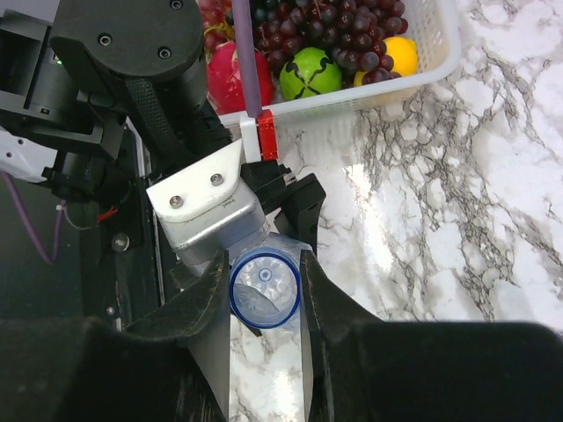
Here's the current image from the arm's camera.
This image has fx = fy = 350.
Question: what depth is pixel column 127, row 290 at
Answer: Maybe 509 millimetres.

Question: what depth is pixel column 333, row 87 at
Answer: Maybe 434 millimetres.

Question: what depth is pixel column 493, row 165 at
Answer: Maybe 430 millimetres.

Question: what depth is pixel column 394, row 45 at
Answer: Maybe 413 millimetres.

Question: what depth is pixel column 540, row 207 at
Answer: Maybe 407 millimetres.

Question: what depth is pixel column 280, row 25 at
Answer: Maybe 445 millimetres.

